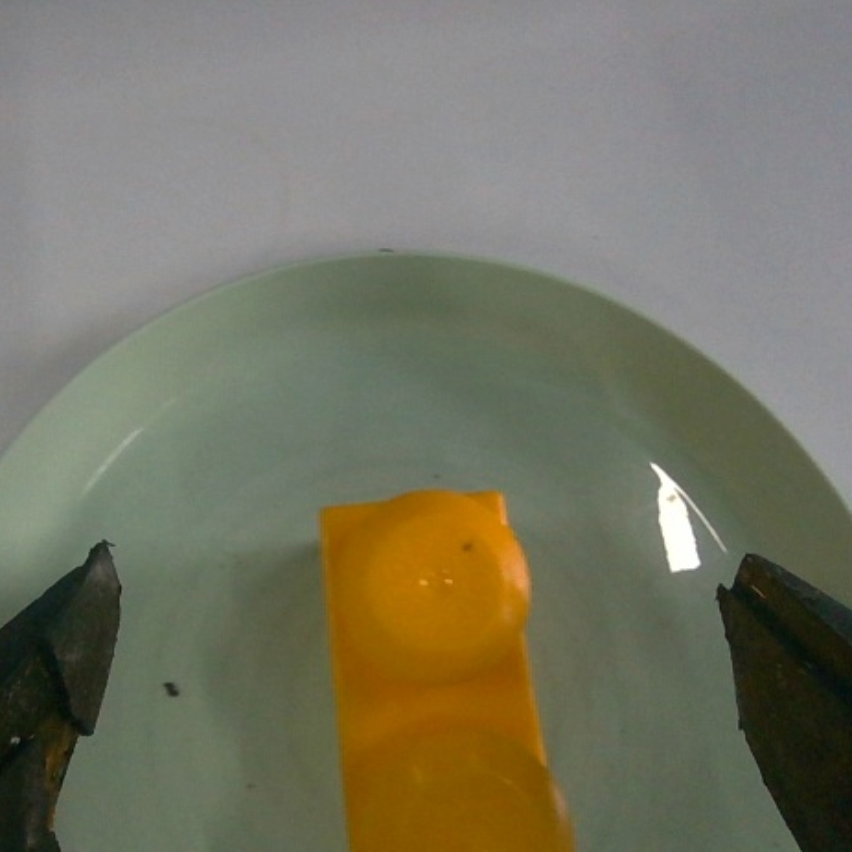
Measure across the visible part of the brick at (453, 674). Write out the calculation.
True size ≈ 2.9 cm
Endpoints: (333, 686), (529, 668)
Apparent size = √((529 - 333)² + (686 - 668)²) = 197 px
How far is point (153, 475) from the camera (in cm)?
15.7
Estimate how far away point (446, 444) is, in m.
0.160
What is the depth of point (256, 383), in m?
0.163
